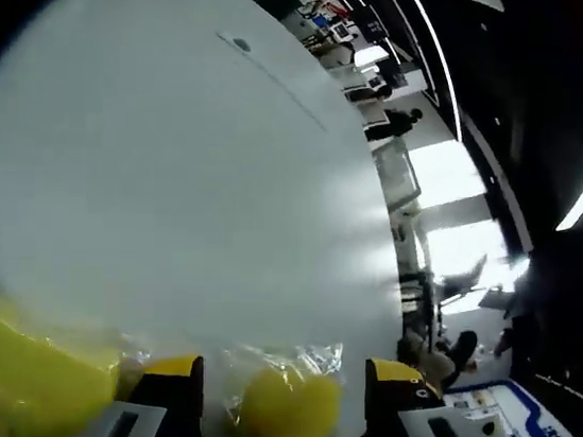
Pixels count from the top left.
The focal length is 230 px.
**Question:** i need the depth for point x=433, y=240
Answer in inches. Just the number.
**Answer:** 149.8

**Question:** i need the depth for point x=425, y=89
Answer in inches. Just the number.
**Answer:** 176.4

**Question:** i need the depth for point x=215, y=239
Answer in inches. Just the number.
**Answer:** 5.8

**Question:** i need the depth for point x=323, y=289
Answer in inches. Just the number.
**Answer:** 9.6

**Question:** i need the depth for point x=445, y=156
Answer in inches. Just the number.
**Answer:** 161.7

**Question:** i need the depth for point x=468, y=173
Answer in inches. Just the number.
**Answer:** 145.7

